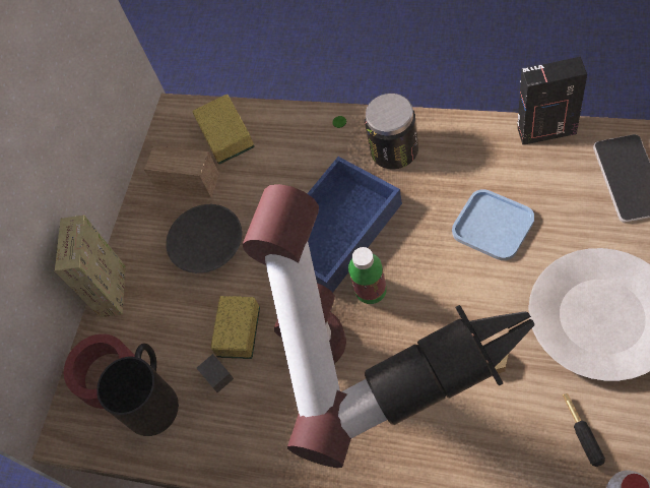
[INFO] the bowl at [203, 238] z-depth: 4.5 feet
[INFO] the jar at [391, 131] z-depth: 4.3 feet
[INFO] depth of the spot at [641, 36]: 8.0 feet
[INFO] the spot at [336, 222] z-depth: 4.5 feet
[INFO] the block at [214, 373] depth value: 4.1 feet
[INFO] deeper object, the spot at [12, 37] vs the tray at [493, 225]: the tray at [493, 225]
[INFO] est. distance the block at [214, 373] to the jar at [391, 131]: 1.5 feet
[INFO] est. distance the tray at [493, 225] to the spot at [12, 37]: 2.5 feet
